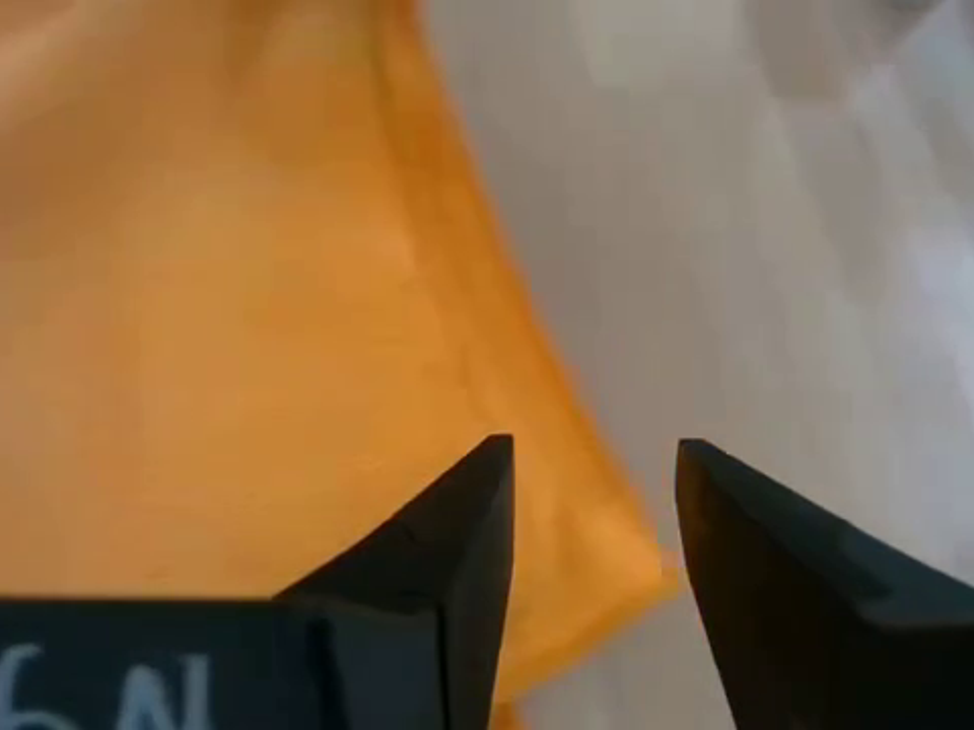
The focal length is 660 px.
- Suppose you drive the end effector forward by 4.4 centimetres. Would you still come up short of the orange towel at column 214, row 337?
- yep
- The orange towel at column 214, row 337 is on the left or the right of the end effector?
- left
